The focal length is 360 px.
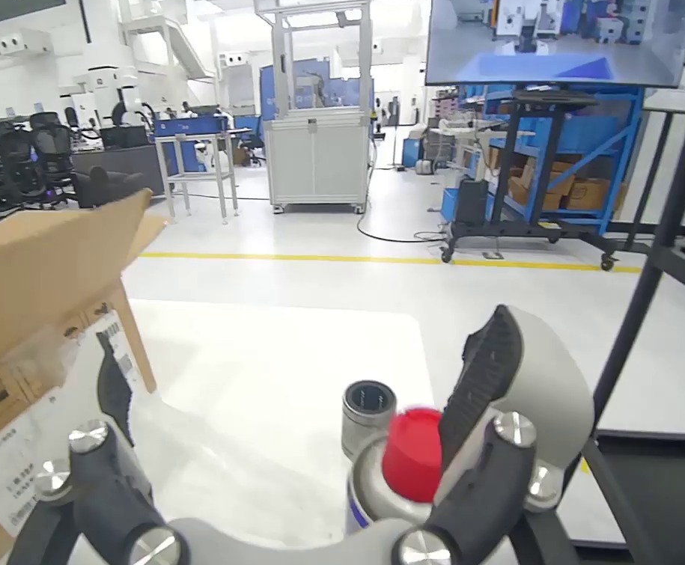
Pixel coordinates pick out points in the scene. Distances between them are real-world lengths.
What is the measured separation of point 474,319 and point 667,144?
83.67 inches

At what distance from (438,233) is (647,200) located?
1508mm

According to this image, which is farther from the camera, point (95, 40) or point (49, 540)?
point (95, 40)

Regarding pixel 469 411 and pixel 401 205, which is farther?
pixel 401 205

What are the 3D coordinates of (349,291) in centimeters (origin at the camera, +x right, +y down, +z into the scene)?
(2.9, 5.9, 213.1)

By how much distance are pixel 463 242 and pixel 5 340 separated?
286.8 centimetres

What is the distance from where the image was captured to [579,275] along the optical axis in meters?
2.231

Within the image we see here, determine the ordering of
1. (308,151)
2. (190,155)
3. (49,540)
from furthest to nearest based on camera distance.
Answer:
(190,155)
(308,151)
(49,540)

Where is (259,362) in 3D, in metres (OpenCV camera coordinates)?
(-0.118, 0.113, 0.485)

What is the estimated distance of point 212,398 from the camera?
422 mm

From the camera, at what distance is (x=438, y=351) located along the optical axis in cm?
159.3

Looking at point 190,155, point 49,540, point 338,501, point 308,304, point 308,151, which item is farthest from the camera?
point 190,155

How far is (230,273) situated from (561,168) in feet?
8.544

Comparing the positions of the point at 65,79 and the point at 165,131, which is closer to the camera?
the point at 165,131

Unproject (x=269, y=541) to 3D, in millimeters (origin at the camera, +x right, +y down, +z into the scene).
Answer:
(-61, 218, 273)

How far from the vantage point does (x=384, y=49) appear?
221.52 inches

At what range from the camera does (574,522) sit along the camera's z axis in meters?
0.922

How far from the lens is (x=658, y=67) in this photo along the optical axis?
203.1 centimetres

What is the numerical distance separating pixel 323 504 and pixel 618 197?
3414mm

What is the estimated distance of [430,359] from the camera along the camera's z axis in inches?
60.48

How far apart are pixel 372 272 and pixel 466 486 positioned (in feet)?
7.605

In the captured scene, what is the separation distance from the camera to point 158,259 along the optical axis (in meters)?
2.698

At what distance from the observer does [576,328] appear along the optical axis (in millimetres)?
1719
